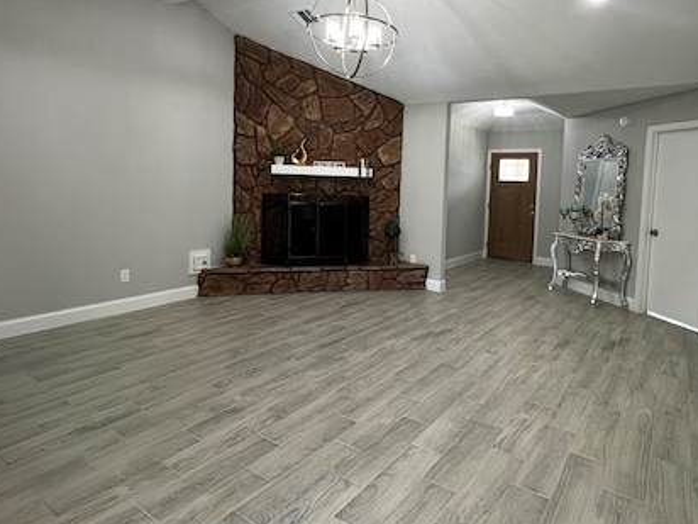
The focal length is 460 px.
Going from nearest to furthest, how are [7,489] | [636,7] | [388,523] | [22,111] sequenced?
[388,523] < [7,489] < [636,7] < [22,111]

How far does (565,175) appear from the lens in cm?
586

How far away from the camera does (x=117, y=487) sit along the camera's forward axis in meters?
2.27

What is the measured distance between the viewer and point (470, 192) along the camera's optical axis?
7.77 metres

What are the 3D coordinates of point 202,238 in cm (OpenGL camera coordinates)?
(-152, 29, -528)

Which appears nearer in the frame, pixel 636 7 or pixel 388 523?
pixel 388 523

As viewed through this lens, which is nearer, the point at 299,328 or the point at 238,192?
the point at 299,328

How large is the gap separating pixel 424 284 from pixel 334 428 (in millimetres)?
3439

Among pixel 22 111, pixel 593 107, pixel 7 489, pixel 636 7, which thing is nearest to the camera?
pixel 7 489

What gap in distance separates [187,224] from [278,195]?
109cm

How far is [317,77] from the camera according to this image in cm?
564

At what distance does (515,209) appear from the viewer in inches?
305

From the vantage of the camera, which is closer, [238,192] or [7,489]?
[7,489]

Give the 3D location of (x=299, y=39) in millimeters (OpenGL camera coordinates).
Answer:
(-517, 2417, -4916)

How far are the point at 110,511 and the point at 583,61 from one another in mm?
4379

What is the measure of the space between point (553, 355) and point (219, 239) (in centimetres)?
371

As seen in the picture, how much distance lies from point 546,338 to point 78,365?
3564 mm

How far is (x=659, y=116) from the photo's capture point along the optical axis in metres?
4.22

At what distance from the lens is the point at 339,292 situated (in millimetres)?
5618

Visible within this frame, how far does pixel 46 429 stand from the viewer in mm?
2761

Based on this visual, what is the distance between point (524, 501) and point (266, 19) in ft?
15.4

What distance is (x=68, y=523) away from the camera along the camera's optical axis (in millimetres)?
2085

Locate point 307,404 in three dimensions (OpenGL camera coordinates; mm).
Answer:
(-213, -817, -2891)
